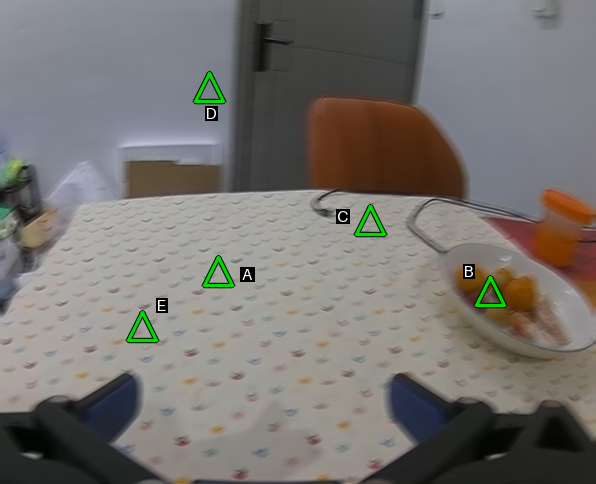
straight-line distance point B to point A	33 cm
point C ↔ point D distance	134 cm
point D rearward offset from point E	131 cm
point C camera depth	59 cm
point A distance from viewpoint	42 cm
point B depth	43 cm
